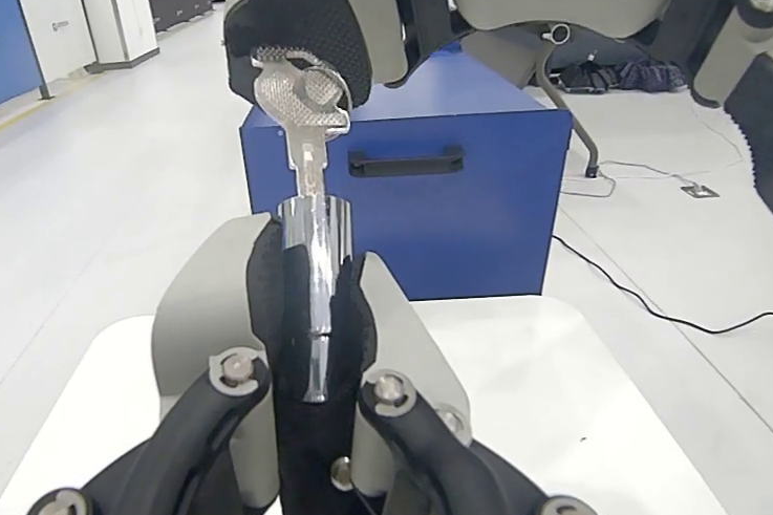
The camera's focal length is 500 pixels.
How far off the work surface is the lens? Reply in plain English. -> The camera is at 37.1 centimeters.
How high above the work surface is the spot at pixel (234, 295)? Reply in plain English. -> Its height is 31.5 centimeters.
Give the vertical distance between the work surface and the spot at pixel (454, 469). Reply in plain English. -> It's 30.5 centimeters up.
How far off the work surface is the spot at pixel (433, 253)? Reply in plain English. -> It's 4.0 centimeters up.
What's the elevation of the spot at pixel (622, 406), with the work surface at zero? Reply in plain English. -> It's 0.0 centimeters up.
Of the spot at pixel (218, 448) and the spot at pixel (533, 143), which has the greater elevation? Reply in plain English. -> The spot at pixel (218, 448) is higher.
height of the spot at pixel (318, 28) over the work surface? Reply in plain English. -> It's 36.1 centimeters up.
